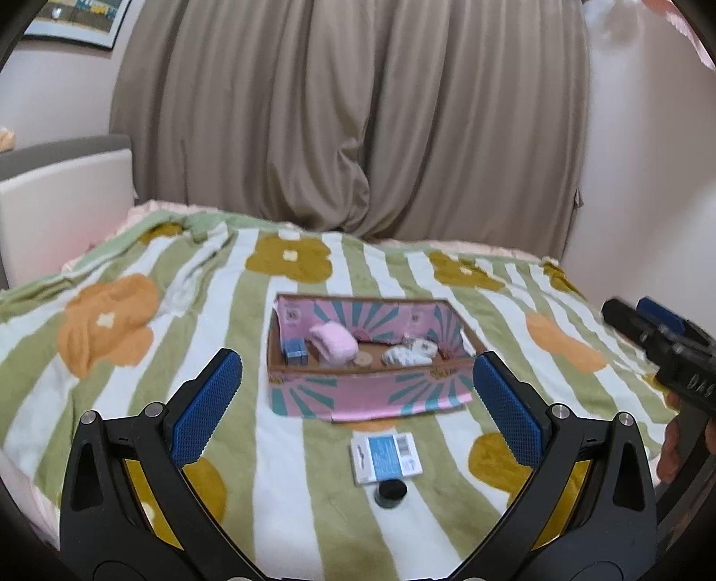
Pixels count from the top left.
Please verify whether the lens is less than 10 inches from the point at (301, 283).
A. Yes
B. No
B. No
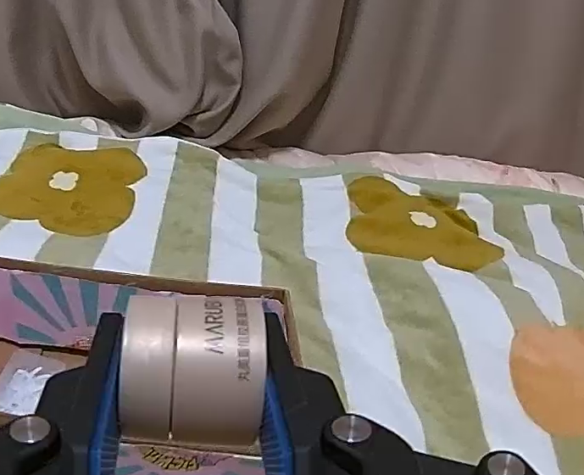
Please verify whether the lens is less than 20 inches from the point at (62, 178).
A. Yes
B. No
B. No
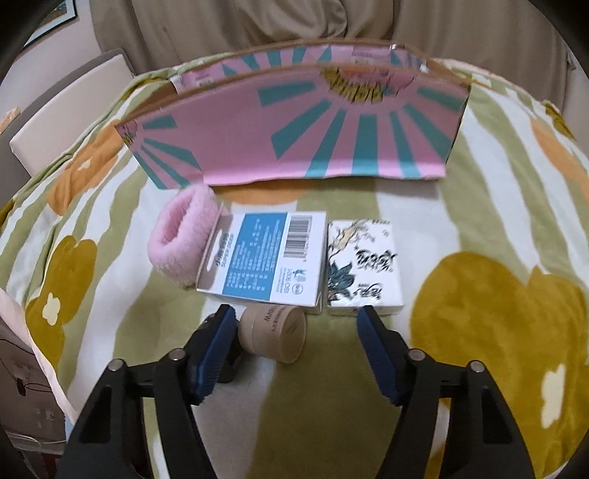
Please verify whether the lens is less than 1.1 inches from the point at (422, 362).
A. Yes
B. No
B. No
